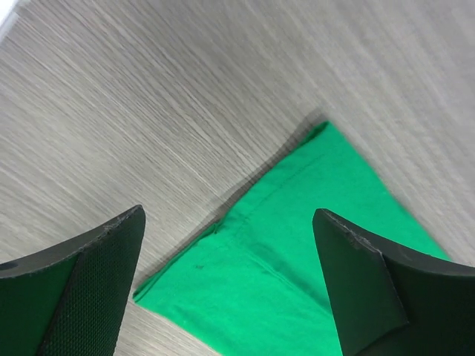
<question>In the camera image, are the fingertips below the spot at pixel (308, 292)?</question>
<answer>no</answer>
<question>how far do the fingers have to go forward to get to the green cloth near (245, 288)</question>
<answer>0.9 centimeters</answer>
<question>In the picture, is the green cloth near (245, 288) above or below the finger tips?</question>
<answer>below</answer>
